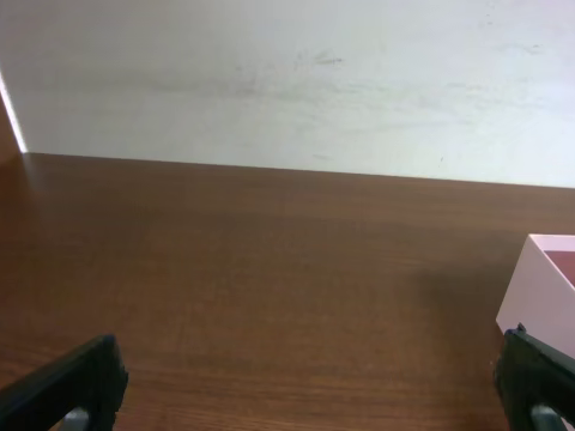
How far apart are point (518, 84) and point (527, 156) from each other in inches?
4.43

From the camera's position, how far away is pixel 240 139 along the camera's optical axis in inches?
24.77

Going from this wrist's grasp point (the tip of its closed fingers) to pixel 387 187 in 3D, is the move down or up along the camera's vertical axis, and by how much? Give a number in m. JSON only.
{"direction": "up", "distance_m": 0.076}

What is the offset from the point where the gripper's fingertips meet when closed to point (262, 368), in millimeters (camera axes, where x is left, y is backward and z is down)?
(24, -204, 83)

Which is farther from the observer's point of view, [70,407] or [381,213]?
[381,213]

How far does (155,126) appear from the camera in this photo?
641 millimetres

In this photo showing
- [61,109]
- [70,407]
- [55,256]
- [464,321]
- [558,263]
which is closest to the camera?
[70,407]

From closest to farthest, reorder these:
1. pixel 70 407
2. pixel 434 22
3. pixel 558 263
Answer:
1. pixel 70 407
2. pixel 558 263
3. pixel 434 22

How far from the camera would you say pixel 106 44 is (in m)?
0.59

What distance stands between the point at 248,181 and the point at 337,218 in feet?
0.55

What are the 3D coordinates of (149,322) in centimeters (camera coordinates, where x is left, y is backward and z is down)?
(11.9, -34.3, 9.3)

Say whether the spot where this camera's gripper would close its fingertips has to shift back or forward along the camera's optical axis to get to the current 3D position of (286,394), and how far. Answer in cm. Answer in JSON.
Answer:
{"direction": "forward", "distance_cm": 18.4}

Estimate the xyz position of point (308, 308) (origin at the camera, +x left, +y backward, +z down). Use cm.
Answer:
(-2.0, -35.5, 8.5)

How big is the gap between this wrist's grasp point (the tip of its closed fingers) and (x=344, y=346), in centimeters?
23.7

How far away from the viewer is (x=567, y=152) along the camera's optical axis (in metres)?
0.55

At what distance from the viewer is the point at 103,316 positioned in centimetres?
35.0

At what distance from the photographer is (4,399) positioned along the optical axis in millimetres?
67

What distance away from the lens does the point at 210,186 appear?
58.3 centimetres

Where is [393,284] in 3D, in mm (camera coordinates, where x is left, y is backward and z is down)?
(-107, -385, 69)

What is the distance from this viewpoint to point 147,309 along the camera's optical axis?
14.05 inches

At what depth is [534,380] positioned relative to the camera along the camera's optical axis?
0.08m

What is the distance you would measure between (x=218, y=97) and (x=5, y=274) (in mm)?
357

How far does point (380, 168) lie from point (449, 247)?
8.38 inches

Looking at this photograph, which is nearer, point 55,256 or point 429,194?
point 55,256

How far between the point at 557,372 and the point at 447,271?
1.160ft

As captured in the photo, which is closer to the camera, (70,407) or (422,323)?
(70,407)

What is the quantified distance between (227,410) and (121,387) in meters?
0.19
